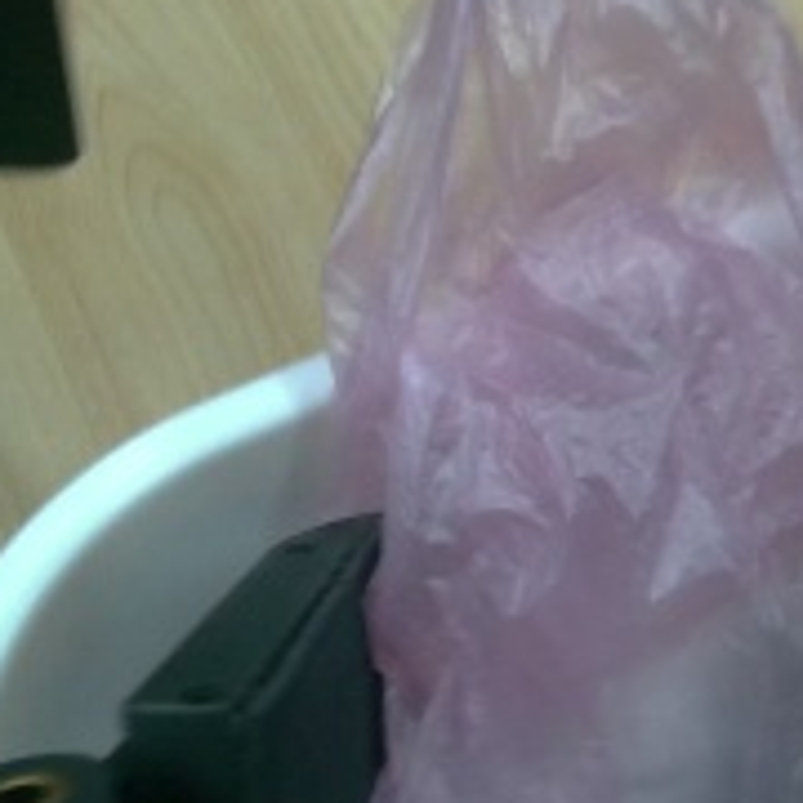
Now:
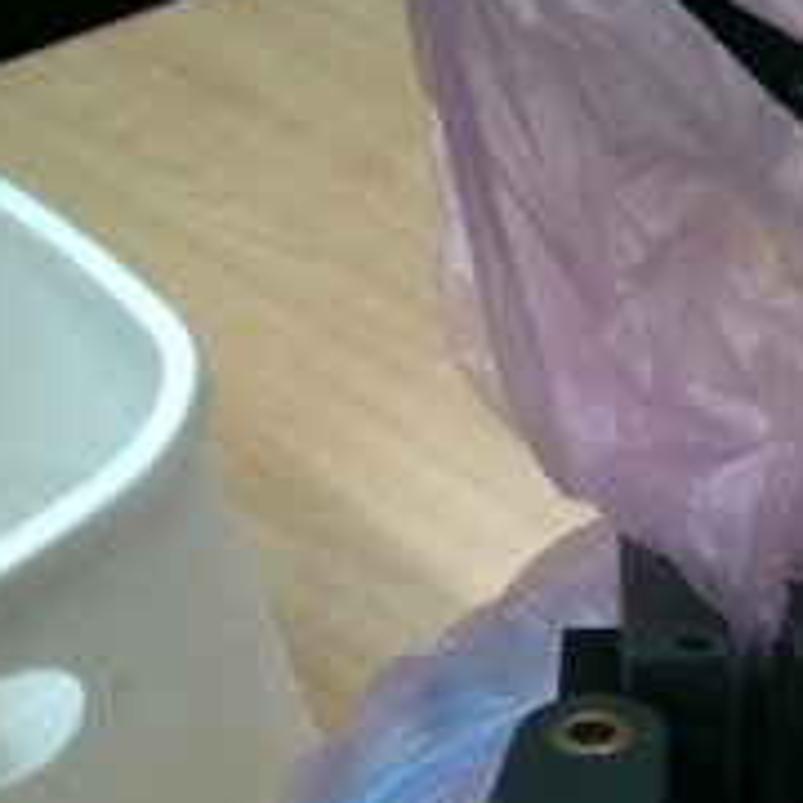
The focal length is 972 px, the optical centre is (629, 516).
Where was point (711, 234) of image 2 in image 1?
moved
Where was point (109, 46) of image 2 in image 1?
out of view
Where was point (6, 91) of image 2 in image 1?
out of view
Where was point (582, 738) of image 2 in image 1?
on the gripper
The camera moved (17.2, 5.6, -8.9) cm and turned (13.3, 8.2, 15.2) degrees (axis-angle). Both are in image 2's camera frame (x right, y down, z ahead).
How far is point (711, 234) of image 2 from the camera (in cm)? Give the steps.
Same point in image 1: it moved, so can't triangulate
Estimated depth ~ 9.6 cm
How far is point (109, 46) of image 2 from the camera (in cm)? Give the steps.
Same point in image 1: out of view, so can't triangulate
Estimated depth ~ 55.6 cm
